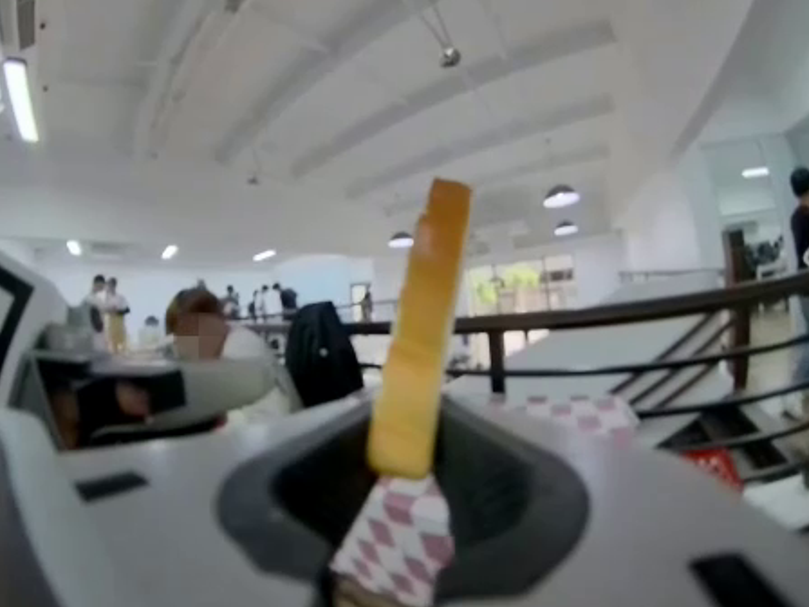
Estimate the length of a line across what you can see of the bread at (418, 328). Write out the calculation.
Actual size ≈ 2.1 cm
Edge pixels: (394, 325), (451, 333)
Apparent size = √((451 - 394)² + (333 - 325)²) = 58 px
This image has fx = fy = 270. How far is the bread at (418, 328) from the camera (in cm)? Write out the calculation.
Depth = focal length · actual size / apparent size = 270 · 2.1 / 58 = 9.8 cm
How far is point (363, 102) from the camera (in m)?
3.117
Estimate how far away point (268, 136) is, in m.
3.381
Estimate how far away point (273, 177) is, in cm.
435.3
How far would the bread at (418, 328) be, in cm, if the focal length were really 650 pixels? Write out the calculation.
Depth = focal length · actual size / apparent size = 650 · 2.1 / 58 = 23.5 cm
